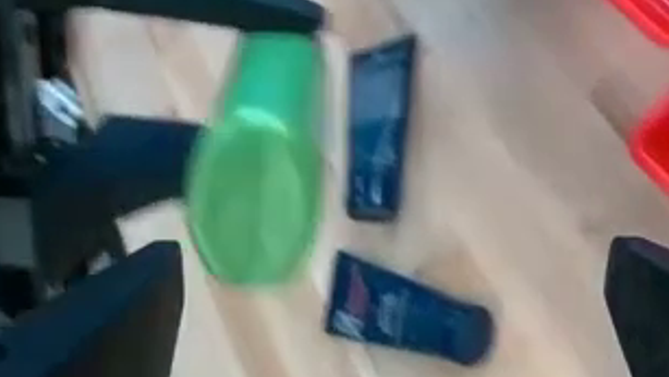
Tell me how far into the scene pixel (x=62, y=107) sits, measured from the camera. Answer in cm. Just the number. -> 61.2
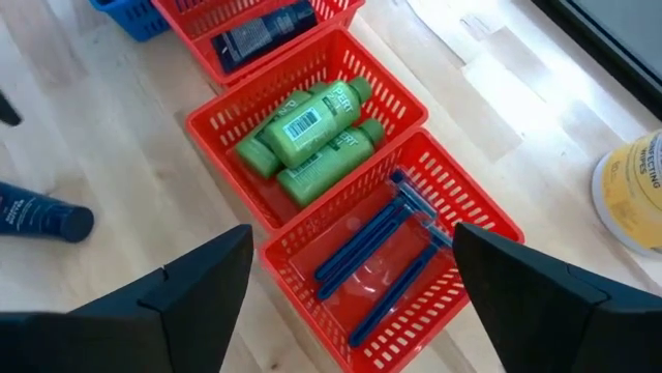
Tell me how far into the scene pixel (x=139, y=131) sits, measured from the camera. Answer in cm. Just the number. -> 30.3
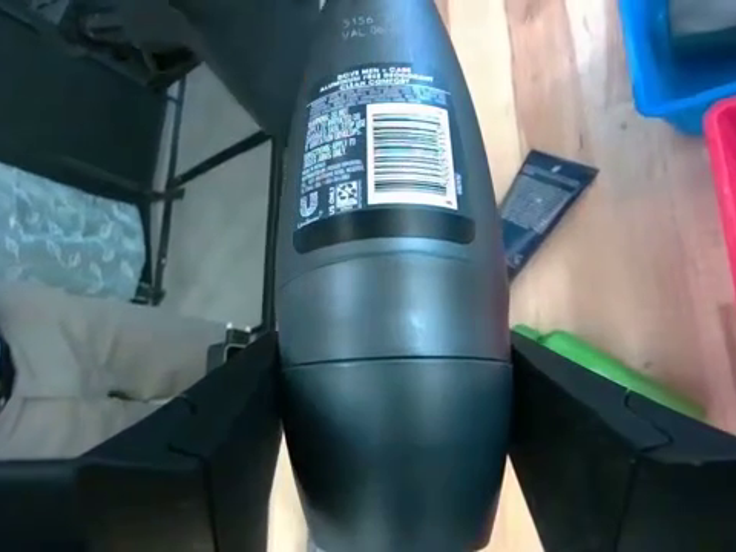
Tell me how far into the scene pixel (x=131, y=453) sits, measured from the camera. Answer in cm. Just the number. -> 5.7
